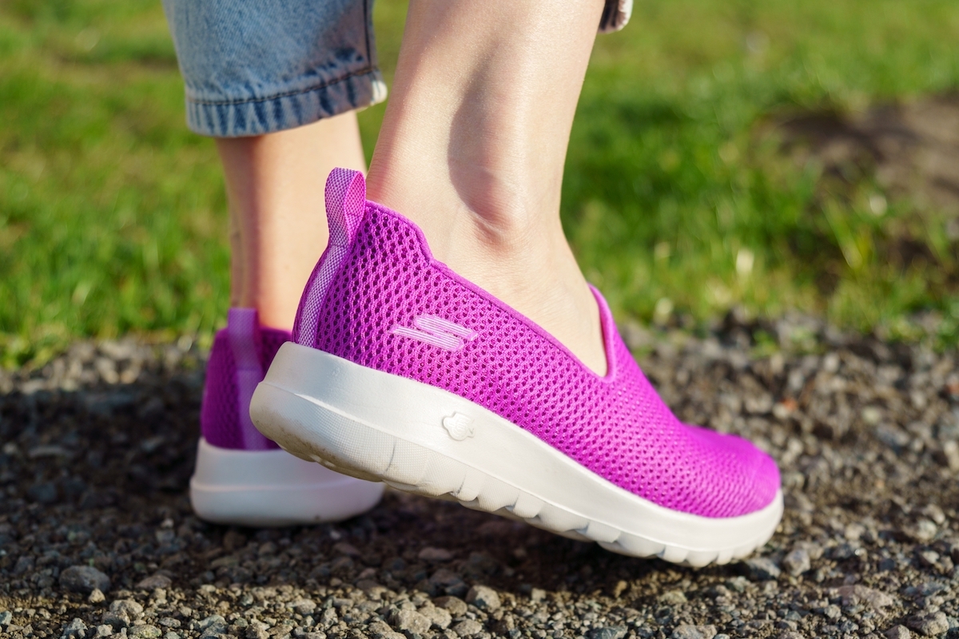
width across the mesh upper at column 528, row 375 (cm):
7.5
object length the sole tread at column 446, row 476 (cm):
24.0
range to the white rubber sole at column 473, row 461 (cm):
64.6
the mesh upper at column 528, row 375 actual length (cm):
24.9
